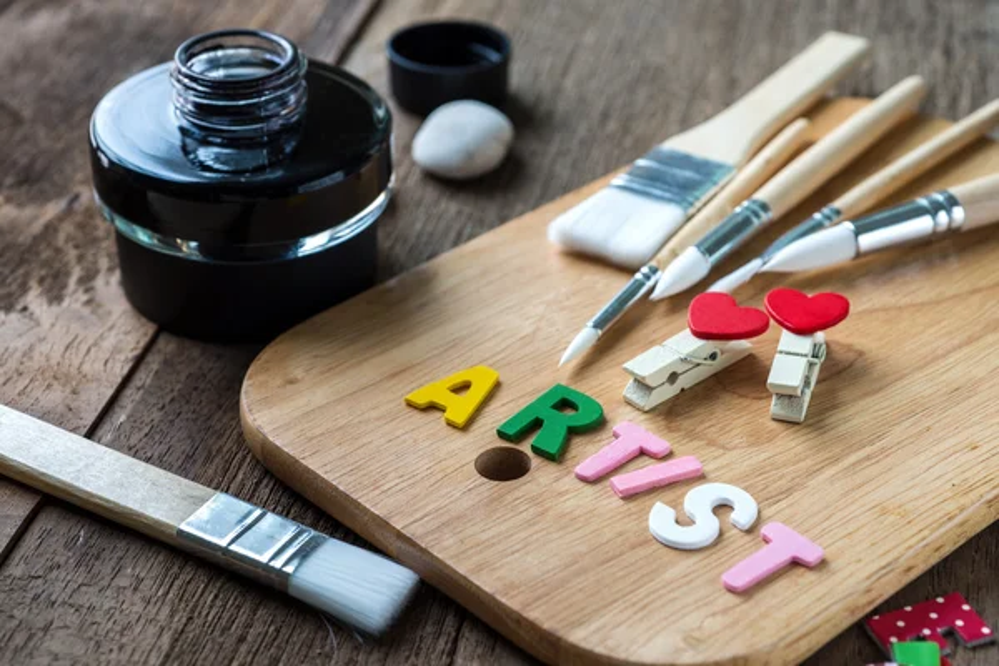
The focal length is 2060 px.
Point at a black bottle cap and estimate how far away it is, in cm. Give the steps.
Position in the image: (448, 65)
Endpoints: (390, 69), (508, 60)
Span in the image = √((508 - 390)² + (69 - 60)²) = 118 px
Real span ≈ 3.5 cm
Depth = focal length · real span / span in the image = 2060 · 3.5 / 118 = 61.1 cm
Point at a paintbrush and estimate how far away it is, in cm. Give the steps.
Position in the image: (698, 159)
Endpoints: (578, 252), (861, 39)
Span in the image = √((861 - 578)² + (252 - 39)²) = 354 px
Real span ≈ 9.3 cm
Depth = focal length · real span / span in the image = 2060 · 9.3 / 354 = 54.1 cm
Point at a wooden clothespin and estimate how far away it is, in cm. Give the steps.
Position in the image: (695, 350)
Endpoints: (625, 400), (755, 308)
Span in the image = √((755 - 625)² + (400 - 308)²) = 159 px
Real span ≈ 3.6 cm
Depth = focal length · real span / span in the image = 2060 · 3.6 / 159 = 46.6 cm
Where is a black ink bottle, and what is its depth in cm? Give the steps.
Position in the image: (240, 183)
Endpoints: (203, 337), (280, 37)
Span in the image = √((280 - 203)² + (337 - 37)²) = 310 px
Real span ≈ 7.3 cm
Depth = focal length · real span / span in the image = 2060 · 7.3 / 310 = 48.5 cm
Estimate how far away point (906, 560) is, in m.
0.421
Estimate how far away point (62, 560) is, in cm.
43.4
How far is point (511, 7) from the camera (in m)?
0.679
